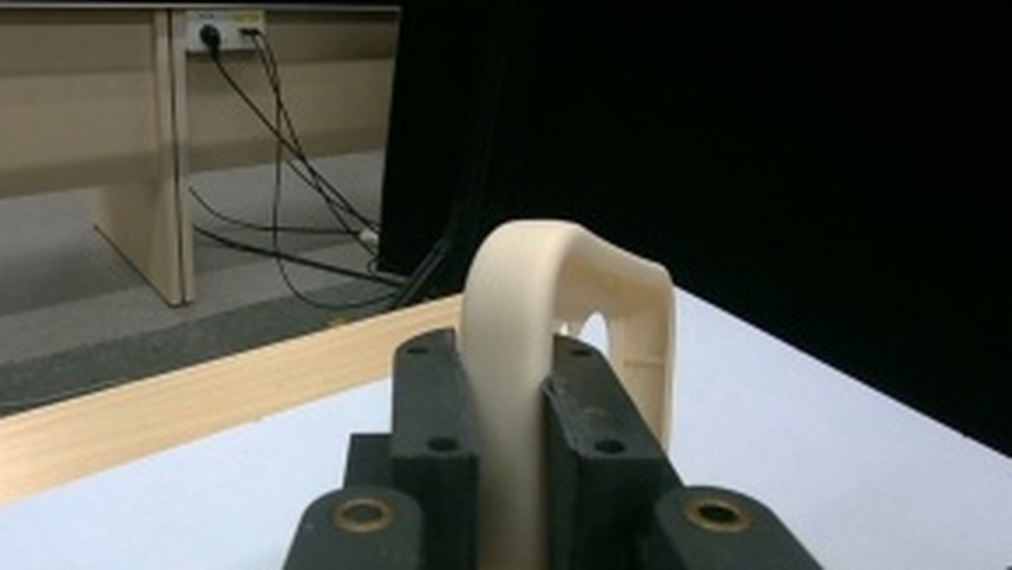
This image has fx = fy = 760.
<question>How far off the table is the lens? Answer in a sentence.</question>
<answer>The camera is at 28.4 centimeters.</answer>
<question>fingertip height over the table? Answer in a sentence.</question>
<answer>The drop is 21.8 centimeters.</answer>
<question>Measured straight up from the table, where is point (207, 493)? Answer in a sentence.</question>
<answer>Its height is 0.0 centimeters.</answer>
